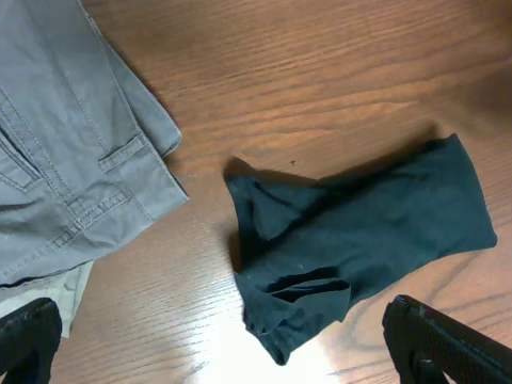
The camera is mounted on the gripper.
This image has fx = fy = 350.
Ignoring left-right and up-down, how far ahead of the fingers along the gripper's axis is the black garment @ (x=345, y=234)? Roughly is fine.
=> Approximately 0.21 meters.
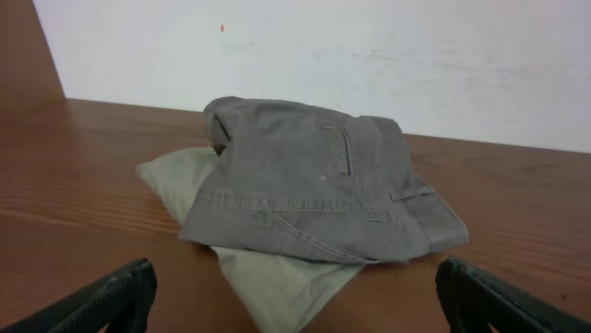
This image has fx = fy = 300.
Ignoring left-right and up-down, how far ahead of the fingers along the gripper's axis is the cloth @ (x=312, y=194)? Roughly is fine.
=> Approximately 0.15 meters.
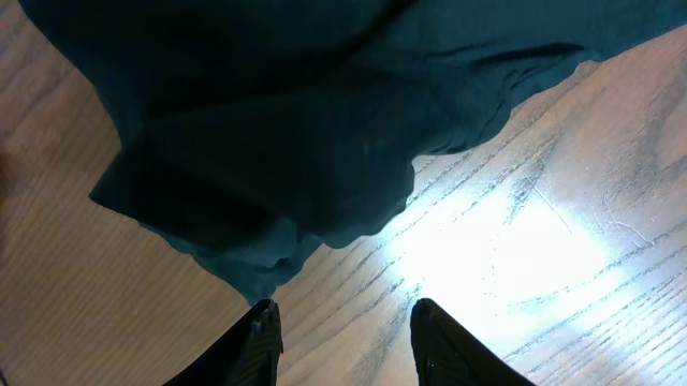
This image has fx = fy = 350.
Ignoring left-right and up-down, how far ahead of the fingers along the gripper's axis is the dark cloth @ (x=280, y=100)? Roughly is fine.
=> Approximately 0.09 meters.
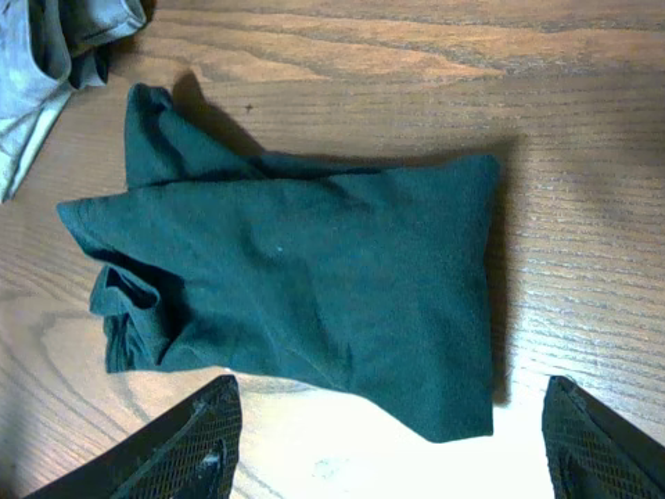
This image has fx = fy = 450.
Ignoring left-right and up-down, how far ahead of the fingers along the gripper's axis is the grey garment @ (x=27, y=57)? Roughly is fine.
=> Approximately 0.23 meters.
